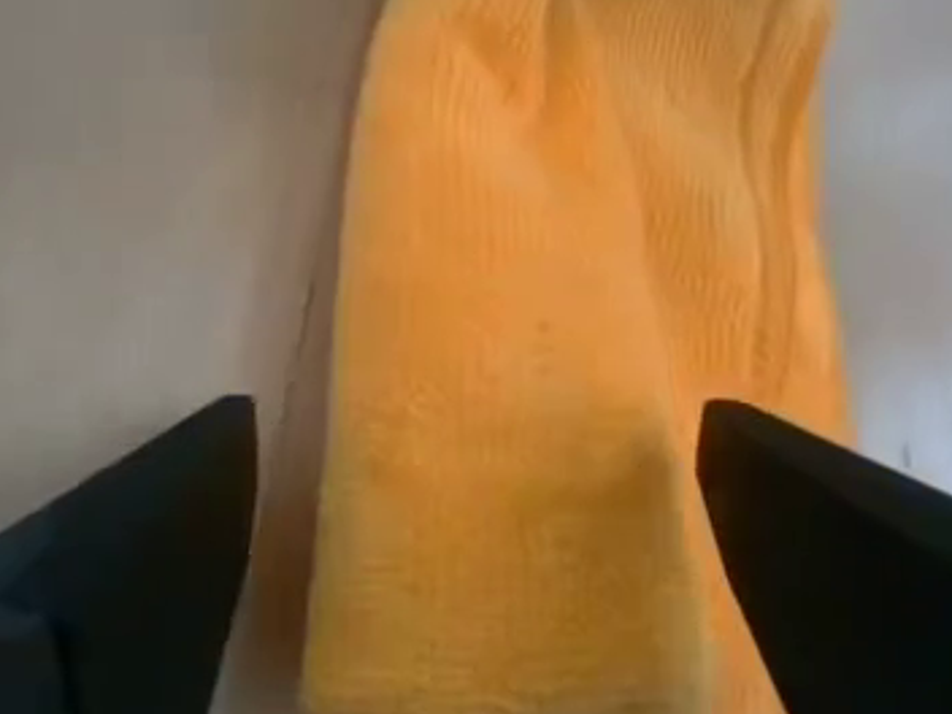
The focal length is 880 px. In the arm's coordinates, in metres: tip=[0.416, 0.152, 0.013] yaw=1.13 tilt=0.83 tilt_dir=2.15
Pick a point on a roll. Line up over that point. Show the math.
Roll: pixel (582, 334)
Where the gripper would land: (460, 458)
Offset right in the image ≈ 0.018 m
Offset up in the image ≈ 0.018 m
Image right, in the arm's axes = (cos(yaw), sin(yaw)) = (cos(1.13), sin(1.13)) = (0.427, 0.904)
Image up, in the arm's axes = (-sin(yaw), cos(yaw)) = (-0.904, 0.427)
Move = offset right · image right + offset up · image up = 0.018 · (0.427, 0.904) + 0.018 · (-0.904, 0.427) = (-0.009, 0.024) m
Goal = tip + move = (0.416, 0.152) + (-0.009, 0.024) = (0.407, 0.176) m
Distance to move = √((-0.009)² + 0.024²) = 0.026 m
Lined up to begin with (within 0.02 m)? 0.026 ≥ 0.02, so no
